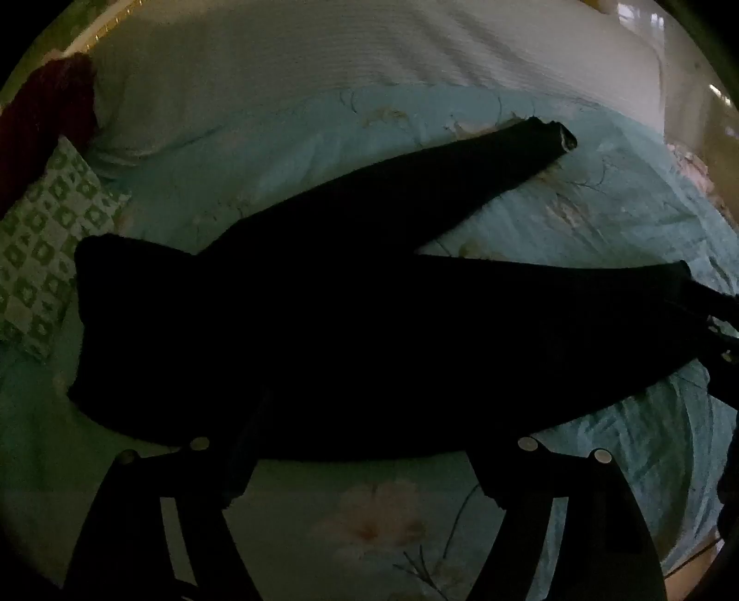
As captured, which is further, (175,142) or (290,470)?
(175,142)

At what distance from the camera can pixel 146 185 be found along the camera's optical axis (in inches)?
12.53

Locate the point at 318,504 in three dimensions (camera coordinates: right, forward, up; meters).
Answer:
(-0.032, 0.156, -0.130)

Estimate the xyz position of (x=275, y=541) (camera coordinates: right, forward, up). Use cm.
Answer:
(-6.4, 14.2, -16.1)

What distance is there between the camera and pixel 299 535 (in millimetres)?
145

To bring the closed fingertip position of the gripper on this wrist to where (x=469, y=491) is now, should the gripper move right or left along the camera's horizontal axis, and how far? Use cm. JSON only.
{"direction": "right", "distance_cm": 6.7}

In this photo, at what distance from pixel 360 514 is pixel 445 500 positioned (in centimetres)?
5.5

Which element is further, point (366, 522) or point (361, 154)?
point (361, 154)

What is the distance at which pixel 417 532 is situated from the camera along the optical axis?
0.139 m

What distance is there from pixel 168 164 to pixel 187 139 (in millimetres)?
62

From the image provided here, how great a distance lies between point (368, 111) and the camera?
0.336 meters

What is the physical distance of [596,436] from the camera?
0.476 ft

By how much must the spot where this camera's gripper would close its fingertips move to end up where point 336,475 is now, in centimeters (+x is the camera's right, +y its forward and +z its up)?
(-2.0, 3.5, -7.6)

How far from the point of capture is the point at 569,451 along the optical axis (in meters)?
0.146

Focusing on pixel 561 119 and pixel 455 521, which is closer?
pixel 455 521

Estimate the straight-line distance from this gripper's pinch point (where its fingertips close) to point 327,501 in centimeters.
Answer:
10.0

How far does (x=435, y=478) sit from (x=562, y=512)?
101 mm

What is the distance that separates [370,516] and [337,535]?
0.087ft

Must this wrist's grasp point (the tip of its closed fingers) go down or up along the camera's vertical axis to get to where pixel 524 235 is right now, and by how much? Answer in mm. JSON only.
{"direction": "up", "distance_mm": 101}

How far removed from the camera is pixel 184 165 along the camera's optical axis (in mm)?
353

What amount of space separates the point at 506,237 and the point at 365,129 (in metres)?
0.239

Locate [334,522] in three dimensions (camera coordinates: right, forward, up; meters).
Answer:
(-0.021, 0.149, -0.141)

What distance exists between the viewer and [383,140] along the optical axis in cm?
31.3

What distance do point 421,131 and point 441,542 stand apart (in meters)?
0.418

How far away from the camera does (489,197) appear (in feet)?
0.819
